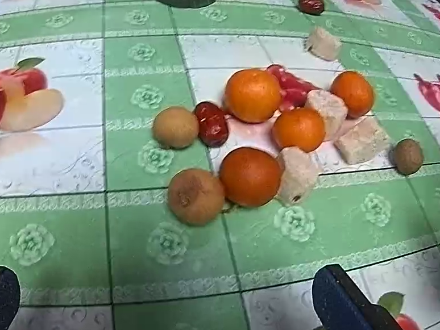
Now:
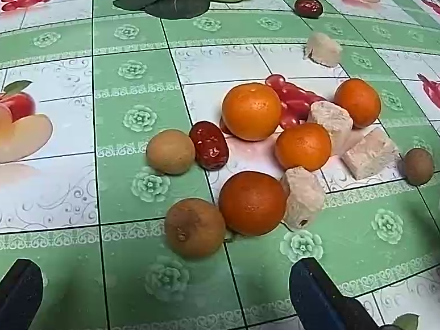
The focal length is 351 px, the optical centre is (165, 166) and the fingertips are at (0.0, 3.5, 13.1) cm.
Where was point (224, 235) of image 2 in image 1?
[222, 206]
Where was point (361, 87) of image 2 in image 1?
[357, 80]
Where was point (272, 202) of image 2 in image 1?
[268, 177]
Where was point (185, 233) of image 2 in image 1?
[187, 198]
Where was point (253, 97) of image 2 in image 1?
[254, 81]
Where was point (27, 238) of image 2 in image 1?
[36, 202]
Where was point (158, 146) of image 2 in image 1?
[163, 122]
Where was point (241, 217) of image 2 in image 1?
[239, 190]
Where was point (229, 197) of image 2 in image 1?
[228, 171]
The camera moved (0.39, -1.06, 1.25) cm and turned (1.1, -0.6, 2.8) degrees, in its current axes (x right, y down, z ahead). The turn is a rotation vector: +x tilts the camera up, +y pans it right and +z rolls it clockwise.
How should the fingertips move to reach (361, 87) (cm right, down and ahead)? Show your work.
In image 1: (357, 80)
Lens distortion: too large to triangulate
Depth by eye ~ 19.1 cm
Right of the camera ~ 12.3 cm
Down from the camera ~ -4.9 cm
From the fingertips = (right, down, depth) - fingertips = (12.3, -4.9, 19.1) - (0.0, 3.5, 13.1) = (12.3, -8.4, 6.0) cm
Is that point where the fingertips would close? no
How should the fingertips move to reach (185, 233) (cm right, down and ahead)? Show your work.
In image 1: (187, 198)
Lens distortion: small
Without the rotation = (187, 198) rotated by (-1.1, 0.6, -2.8) degrees = (192, 204)
Shift in y = 204 - 233 = -29 px
Pixels from centre = 204 - 166 = 38 px
Depth = (focal length * move down - pixels from centre * move ahead) / shift = (351 * (-1.06) - 38 * 1.25) / (-29) = (-372.06 - 47.5) / (-29) = -419.56 / (-29) = 14.5 cm
Right of the camera = (x - centre x) * depth / focal length = (185 - 165) * 14.5 / 351 = 0.8 cm
Down from the camera = (y - centre y) * depth / focal length = (233 - 166) * 14.5 / 351 = 2.8 cm
From the fingertips = (right, down, depth) - fingertips = (0.8, 2.8, 14.5) - (0.0, 3.5, 13.1) = (0.8, -0.7, 1.4) cm
Is that point where the fingertips would close? no
